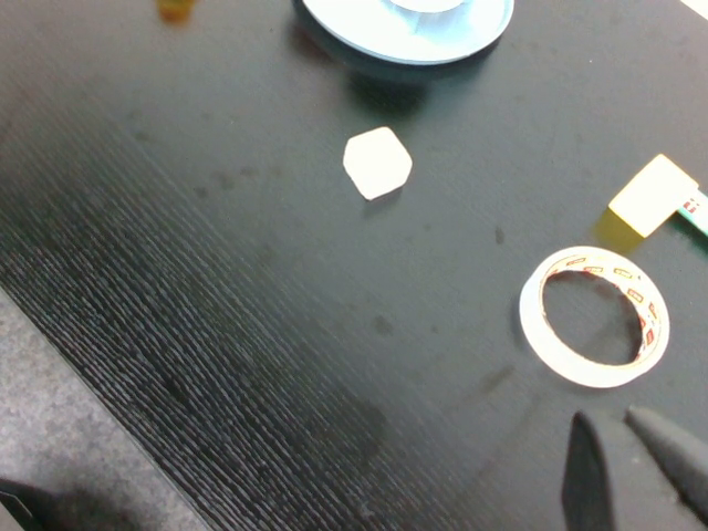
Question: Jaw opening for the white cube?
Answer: 4.3 centimetres.

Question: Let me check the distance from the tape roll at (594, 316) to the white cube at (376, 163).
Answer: 17.9 centimetres.

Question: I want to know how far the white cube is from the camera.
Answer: 45.4 centimetres.

